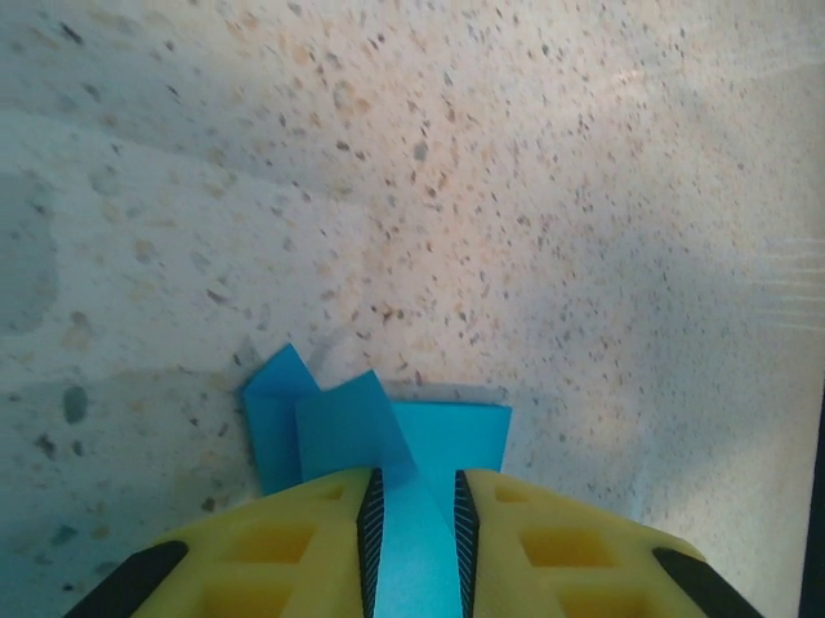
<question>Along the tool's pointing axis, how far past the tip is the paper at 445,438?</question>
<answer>About 0.033 metres.</answer>
